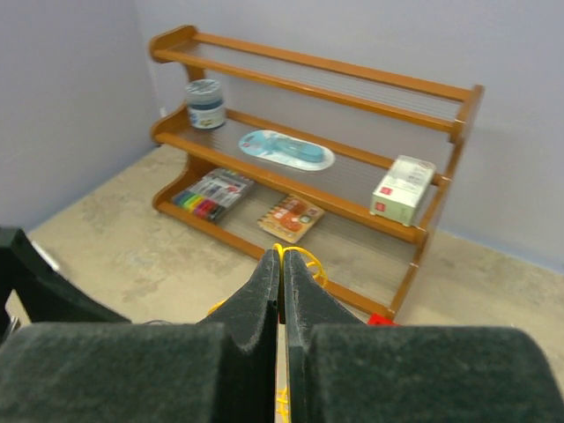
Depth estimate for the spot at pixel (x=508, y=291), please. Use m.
0.605 m
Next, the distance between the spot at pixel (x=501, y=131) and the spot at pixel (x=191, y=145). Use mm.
483 mm
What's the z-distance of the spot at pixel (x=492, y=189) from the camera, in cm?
61.0 cm
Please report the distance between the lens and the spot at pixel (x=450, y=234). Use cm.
69.9 cm
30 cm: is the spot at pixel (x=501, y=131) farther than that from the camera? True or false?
true
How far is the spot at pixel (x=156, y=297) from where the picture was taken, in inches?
24.3 in
